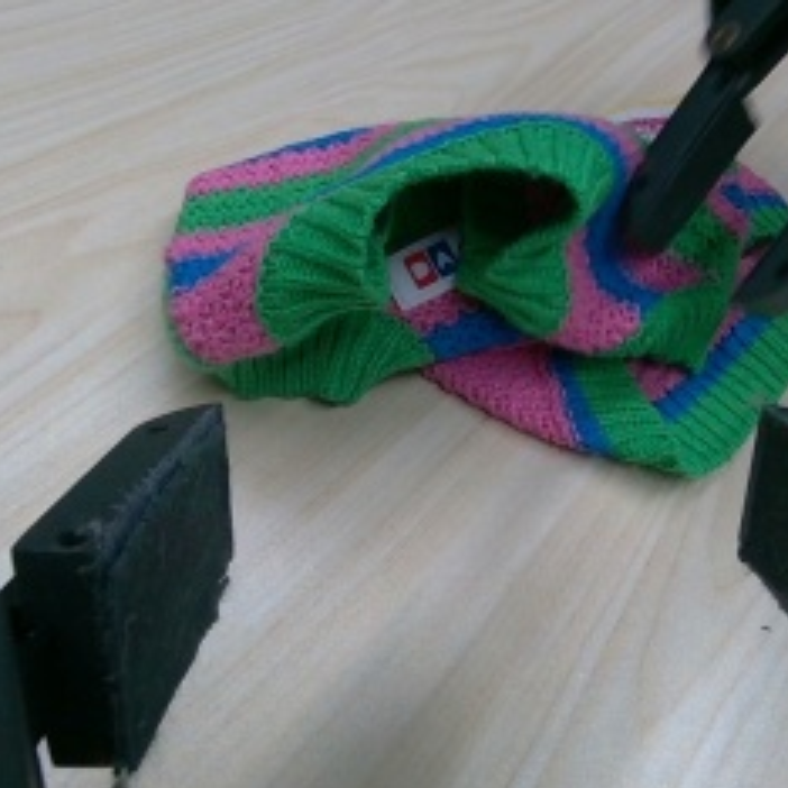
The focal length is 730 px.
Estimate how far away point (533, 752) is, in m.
0.140
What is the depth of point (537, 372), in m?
0.190
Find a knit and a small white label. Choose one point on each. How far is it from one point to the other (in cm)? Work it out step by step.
Knit: at (580, 335), depth ≈ 17.8 cm
Small white label: at (425, 260), depth ≈ 18.1 cm
Difference in the image plane ≈ 4.2 cm
Depth difference = 18.1 - 17.8 = 0.3 cm
Straight-line distance = sqrt(difference in the image plane^2 + depth difference^2) = sqrt(4.2^2 + 0.3^2) = 4.2 cm
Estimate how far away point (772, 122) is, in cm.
31.9
